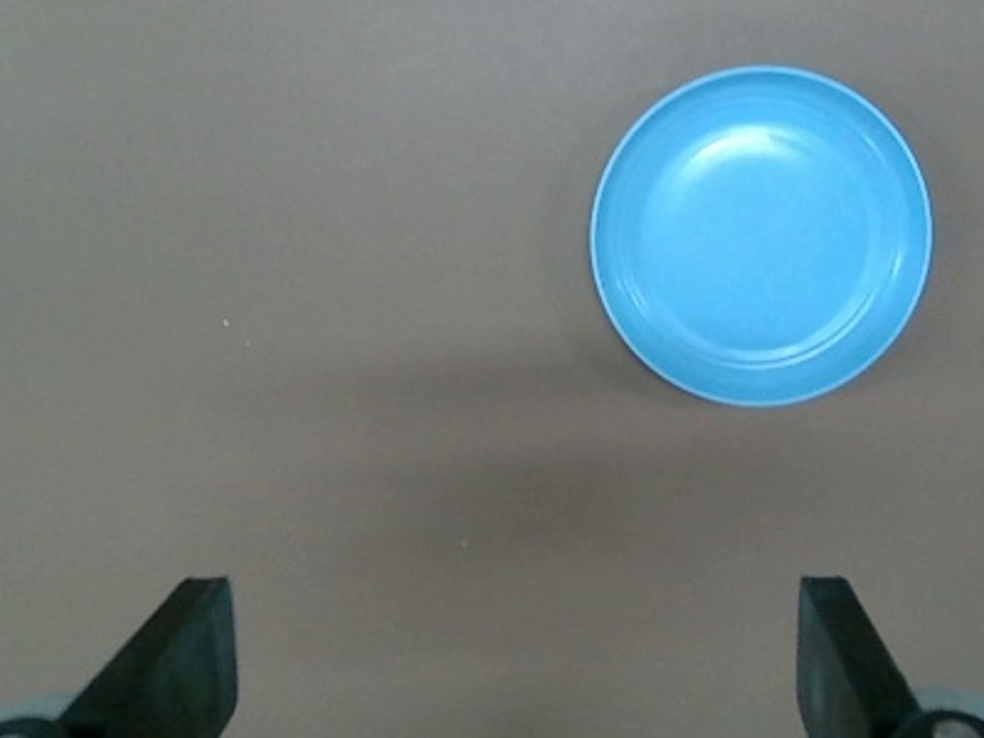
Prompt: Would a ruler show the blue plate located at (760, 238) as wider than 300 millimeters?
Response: no

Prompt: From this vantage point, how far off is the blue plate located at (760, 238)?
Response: roughly 56.9 centimeters

